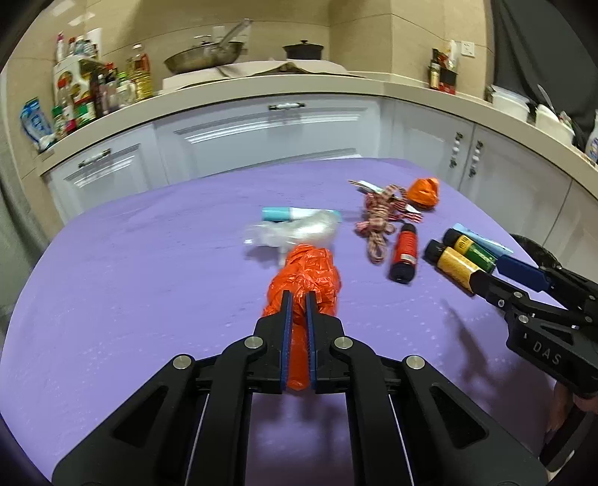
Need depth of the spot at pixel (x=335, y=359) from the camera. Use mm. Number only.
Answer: 74
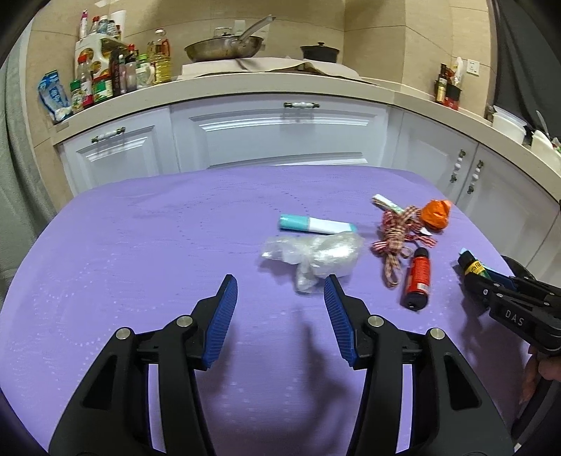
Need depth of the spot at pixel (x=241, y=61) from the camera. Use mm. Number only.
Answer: 580
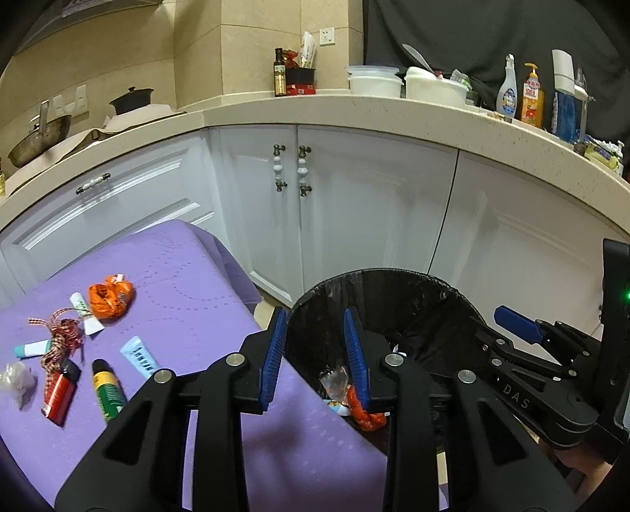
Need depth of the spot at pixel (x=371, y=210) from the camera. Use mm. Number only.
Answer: 487
